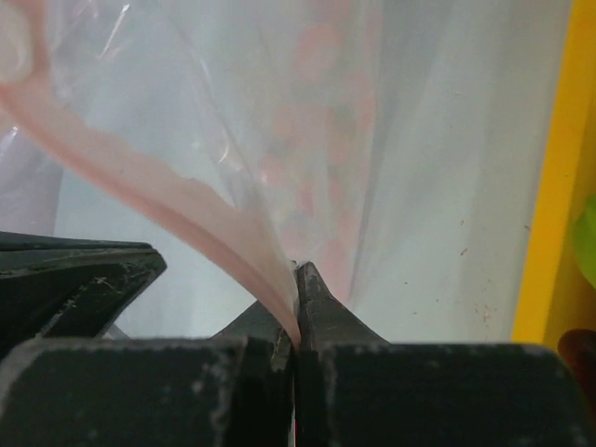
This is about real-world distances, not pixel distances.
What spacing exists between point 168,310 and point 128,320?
0.258 feet

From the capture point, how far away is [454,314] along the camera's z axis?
0.241 meters

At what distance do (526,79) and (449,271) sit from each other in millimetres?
116

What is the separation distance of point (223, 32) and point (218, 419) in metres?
0.379

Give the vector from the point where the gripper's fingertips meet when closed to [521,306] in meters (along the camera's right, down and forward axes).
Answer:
(0.093, 0.017, 0.016)

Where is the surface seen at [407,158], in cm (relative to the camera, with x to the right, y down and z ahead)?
(7.1, -4.2, 25.8)

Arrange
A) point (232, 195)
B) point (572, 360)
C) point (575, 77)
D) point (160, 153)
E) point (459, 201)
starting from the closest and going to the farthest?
point (575, 77) < point (572, 360) < point (459, 201) < point (232, 195) < point (160, 153)

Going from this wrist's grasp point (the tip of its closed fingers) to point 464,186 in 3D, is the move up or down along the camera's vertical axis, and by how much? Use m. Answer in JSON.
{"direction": "up", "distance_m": 0.040}

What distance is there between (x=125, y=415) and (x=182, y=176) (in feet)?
1.248

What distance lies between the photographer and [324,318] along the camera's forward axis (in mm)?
91

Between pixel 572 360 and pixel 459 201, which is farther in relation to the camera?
pixel 459 201

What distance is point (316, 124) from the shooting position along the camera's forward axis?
0.982 ft

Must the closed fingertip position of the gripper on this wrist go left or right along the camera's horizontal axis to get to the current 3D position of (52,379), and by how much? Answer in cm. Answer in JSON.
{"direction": "left", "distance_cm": 2.1}

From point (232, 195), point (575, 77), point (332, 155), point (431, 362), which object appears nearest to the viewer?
point (431, 362)

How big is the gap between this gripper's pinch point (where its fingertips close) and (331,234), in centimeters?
14.6

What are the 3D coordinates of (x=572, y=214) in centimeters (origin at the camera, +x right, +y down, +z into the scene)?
(11.1, -0.4, 16.0)

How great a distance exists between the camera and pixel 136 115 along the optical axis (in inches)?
17.00

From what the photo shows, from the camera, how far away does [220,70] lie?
36.0 cm

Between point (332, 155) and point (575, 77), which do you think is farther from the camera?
point (332, 155)

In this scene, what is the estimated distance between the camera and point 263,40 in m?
0.331

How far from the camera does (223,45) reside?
1.170 ft

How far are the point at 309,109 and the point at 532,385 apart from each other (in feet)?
0.947

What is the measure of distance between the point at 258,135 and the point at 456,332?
0.212m

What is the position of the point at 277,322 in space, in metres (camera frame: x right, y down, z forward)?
(-0.004, 0.022, 0.089)

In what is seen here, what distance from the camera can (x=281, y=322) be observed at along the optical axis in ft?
0.291

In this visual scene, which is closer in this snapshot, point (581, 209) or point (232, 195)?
point (581, 209)

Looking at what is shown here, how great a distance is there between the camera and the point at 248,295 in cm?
34.1
